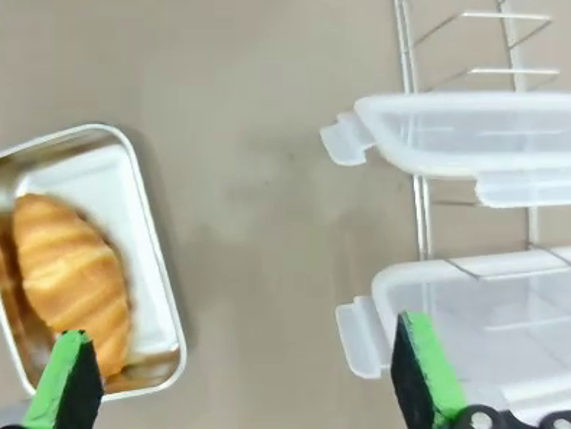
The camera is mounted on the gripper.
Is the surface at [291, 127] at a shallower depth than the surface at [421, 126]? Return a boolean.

False

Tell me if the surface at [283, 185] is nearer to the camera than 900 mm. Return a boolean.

True

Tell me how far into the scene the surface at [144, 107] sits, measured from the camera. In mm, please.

Approx. 374 mm

